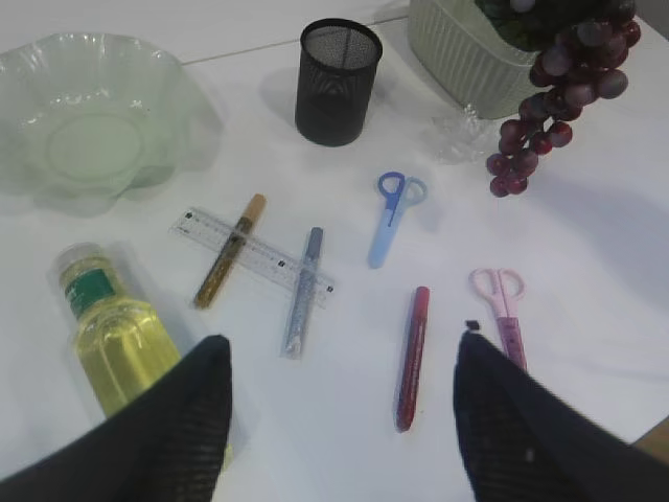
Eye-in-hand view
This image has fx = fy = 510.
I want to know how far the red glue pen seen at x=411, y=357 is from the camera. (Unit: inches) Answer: 17.1 in
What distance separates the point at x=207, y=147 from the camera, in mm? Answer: 547 mm
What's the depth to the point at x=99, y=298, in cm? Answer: 38.3 cm
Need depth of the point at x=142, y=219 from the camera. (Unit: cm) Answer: 48.7 cm
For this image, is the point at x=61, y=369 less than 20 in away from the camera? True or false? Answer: true
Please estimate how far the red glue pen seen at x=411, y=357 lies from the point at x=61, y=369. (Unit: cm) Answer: 27.8 cm
